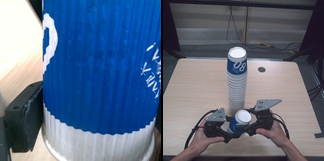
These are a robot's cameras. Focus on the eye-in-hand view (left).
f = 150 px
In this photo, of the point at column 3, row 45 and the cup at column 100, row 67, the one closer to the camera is the cup at column 100, row 67.
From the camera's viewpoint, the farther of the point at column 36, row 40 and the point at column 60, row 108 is the point at column 36, row 40.
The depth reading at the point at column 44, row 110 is 75 mm.
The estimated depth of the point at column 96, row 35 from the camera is 50 mm.
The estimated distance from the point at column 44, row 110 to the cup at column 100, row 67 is 40 mm.
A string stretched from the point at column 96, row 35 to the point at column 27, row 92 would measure 49 mm.
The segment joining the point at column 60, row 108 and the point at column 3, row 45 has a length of 268 mm.
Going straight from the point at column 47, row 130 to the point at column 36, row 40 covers 268 mm.
